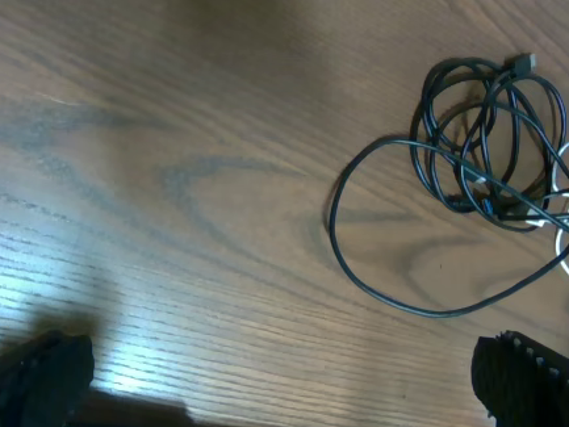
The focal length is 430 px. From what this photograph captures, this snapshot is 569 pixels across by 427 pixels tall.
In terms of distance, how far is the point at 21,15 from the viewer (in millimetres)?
248

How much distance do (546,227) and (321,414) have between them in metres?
0.295

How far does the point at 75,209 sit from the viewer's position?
270 millimetres

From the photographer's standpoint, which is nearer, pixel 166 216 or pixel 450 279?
pixel 166 216

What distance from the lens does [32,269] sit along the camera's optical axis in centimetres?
26.4

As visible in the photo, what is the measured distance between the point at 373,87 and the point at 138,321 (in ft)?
0.825

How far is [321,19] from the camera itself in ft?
1.052

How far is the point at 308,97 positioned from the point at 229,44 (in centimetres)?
7.0

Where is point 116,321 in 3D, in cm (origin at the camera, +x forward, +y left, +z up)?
(28.6, 11.3, -7.2)

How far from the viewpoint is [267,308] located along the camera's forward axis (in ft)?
1.074

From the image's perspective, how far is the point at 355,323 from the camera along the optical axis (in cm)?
35.9

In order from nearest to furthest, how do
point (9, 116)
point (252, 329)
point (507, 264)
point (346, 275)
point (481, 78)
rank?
point (9, 116), point (252, 329), point (346, 275), point (481, 78), point (507, 264)

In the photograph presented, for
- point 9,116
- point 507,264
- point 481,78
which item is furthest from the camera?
point 507,264

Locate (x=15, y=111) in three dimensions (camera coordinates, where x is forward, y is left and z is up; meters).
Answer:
(0.252, 0.161, 0.061)

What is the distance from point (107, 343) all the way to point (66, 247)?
0.070 m

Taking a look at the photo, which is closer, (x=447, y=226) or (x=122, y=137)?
(x=122, y=137)

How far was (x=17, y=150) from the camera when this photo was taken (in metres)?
0.255

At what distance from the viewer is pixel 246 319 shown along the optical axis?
322 millimetres

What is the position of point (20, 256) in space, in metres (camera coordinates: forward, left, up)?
(0.261, 0.162, -0.027)

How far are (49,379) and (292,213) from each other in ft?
0.832

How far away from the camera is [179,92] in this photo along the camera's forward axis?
0.287 meters

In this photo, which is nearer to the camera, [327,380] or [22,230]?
[22,230]

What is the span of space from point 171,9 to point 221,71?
1.98 inches
